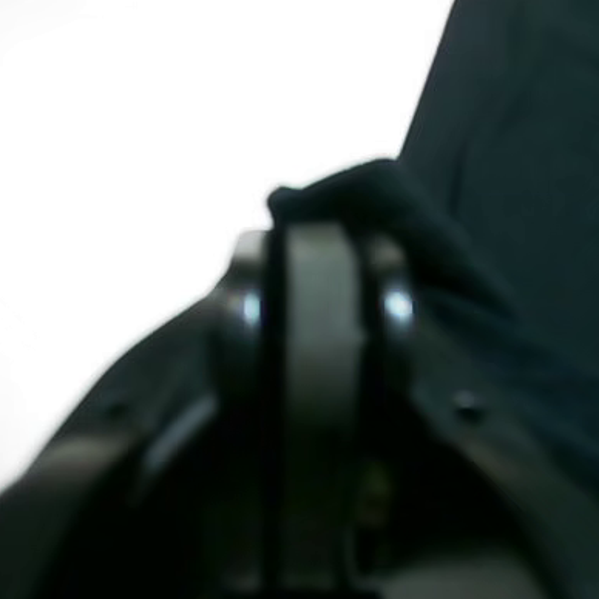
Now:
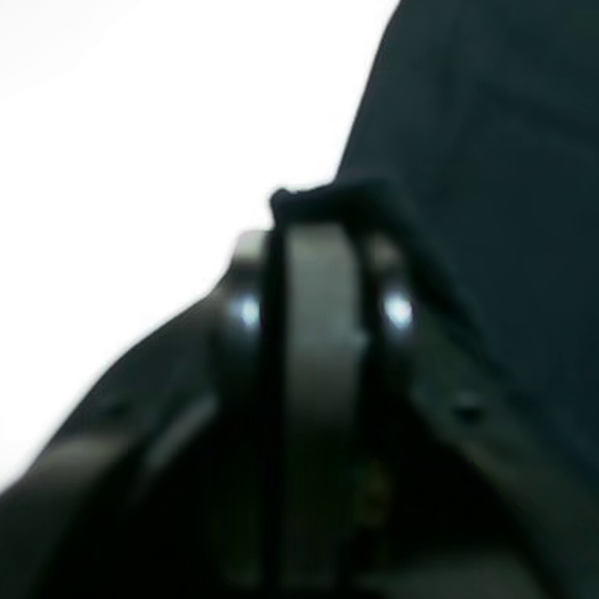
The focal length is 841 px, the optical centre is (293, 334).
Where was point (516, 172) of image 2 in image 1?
[576, 111]
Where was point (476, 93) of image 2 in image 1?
[541, 43]
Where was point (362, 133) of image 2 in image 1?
[439, 76]
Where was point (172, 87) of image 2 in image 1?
[271, 26]
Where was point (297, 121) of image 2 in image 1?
[382, 60]
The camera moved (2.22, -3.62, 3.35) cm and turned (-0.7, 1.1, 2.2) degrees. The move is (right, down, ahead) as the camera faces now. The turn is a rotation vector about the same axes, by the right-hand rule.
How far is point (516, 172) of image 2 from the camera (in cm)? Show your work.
In image 1: (576, 111)
Lens distortion: small
Without the rotation = (576, 111) rotated by (0.7, -1.1, -2.2) degrees = (550, 91)
Parallax in y = 91 - 172 = -81 px
Pixels from centre = 91 - 334 = -243 px
Depth = (focal length * move down - pixels from centre * move ahead) / parallax = (841 * (-3.62) - (-243) * 3.35) / (-81) = (-3044.42 - (-814.05)) / (-81) = -2230.37 / (-81) = 27.5 cm
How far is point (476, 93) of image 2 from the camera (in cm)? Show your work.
In image 1: (541, 43)
Lens distortion: small
Without the rotation = (541, 43) rotated by (0.7, -1.1, -2.2) degrees = (513, 24)
Parallax in y = 24 - 93 = -69 px
Pixels from centre = 24 - 334 = -310 px
Depth = (focal length * move down - pixels from centre * move ahead) / parallax = (841 * (-3.62) - (-310) * 3.35) / (-69) = (-3044.42 - (-1038.5)) / (-69) = -2005.92 / (-69) = 29.1 cm
